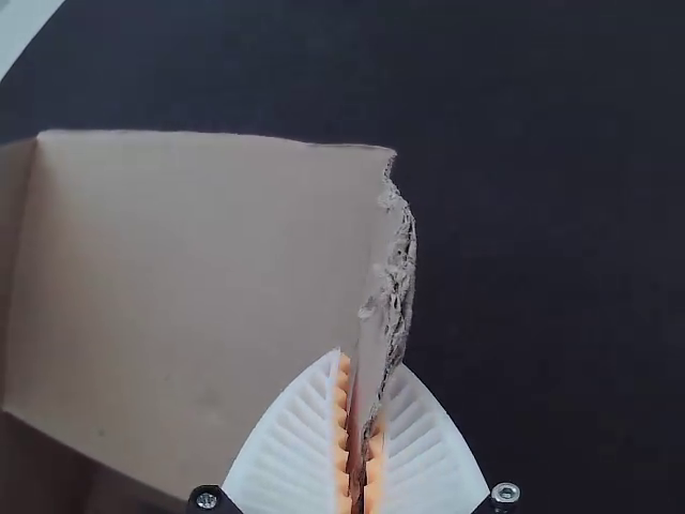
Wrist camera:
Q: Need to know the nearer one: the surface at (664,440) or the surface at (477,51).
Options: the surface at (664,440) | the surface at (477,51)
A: the surface at (664,440)
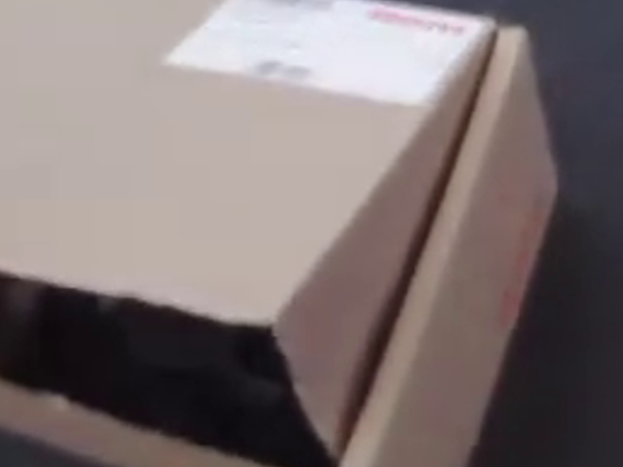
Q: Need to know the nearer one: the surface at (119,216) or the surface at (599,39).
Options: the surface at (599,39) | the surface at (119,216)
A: the surface at (119,216)
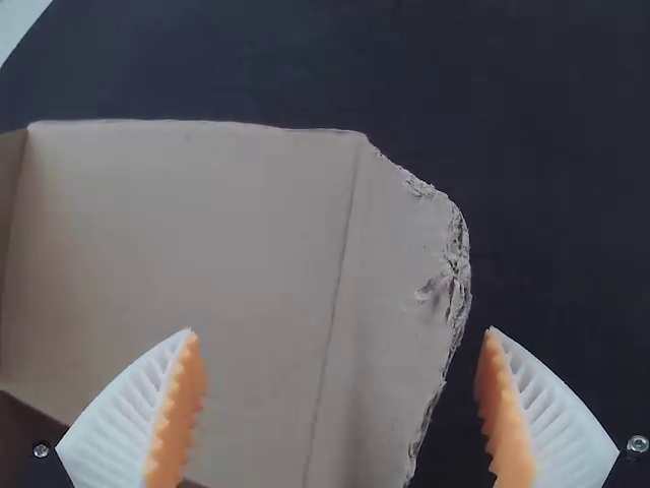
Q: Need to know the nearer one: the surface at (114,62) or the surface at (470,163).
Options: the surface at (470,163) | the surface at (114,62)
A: the surface at (470,163)
